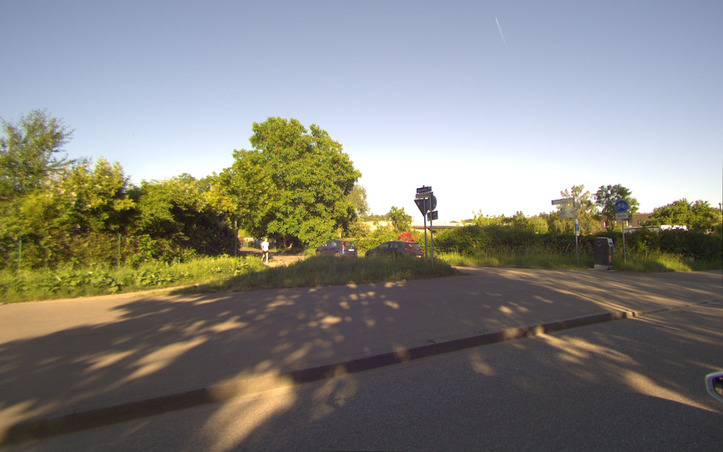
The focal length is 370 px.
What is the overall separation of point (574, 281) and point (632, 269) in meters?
5.77

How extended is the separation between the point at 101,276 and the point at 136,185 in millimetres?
4115

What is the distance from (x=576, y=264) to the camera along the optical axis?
651 inches

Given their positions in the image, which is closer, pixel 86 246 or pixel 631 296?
pixel 631 296

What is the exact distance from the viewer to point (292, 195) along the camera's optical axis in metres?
39.9

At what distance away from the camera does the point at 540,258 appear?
18703 mm

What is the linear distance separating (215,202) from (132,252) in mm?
5524

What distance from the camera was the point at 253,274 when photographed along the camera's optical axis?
33.4 feet

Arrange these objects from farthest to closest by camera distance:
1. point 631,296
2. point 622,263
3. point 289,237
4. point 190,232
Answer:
1. point 289,237
2. point 622,263
3. point 190,232
4. point 631,296

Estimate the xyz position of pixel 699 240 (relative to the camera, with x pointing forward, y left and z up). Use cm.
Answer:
(2226, -2015, -71)

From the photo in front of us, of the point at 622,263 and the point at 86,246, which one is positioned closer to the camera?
the point at 86,246

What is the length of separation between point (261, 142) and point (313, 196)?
7407 millimetres

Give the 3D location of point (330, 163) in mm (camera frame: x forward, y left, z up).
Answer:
(38502, 3458, 6478)

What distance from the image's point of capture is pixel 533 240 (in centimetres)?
2320

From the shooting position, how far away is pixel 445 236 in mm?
26640

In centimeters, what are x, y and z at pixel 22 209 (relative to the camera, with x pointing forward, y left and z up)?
(1020, 940, 50)

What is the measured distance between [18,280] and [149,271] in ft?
9.35

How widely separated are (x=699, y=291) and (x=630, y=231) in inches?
481

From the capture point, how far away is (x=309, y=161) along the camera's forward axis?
1365 inches

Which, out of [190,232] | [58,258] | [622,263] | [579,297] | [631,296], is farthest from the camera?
[622,263]

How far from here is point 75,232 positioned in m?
11.2

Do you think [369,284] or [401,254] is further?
[401,254]

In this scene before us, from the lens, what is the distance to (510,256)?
65.9 feet
